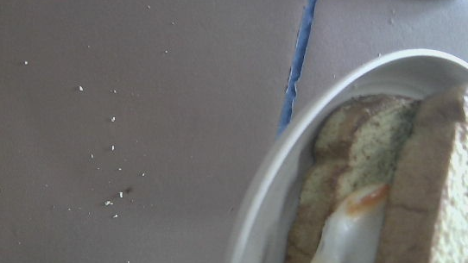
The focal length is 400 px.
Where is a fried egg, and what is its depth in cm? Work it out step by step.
Location: (340, 242)
Edges: (320, 237), (374, 257)
Size in pixels = √((374 − 320)² + (257 − 237)²) = 58 px
Physical size ≈ 2.2 cm
Depth = focal length × physical size / size in pixels = 400 × 2.2 / 58 = 15.2 cm
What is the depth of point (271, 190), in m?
0.178
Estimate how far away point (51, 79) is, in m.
0.241
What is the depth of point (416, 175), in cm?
15.6
